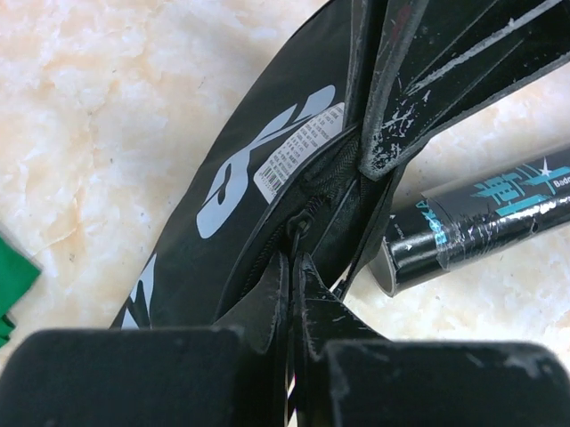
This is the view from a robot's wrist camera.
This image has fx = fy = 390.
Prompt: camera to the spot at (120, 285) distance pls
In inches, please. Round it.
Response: 12

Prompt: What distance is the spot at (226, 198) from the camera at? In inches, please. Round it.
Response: 8

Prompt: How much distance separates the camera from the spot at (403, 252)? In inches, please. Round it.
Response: 10

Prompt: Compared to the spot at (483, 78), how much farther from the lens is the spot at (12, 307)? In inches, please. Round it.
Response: 7

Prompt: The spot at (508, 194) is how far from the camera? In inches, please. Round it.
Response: 11

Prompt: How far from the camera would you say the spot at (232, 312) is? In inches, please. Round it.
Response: 4

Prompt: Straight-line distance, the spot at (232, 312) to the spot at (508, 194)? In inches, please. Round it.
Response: 10

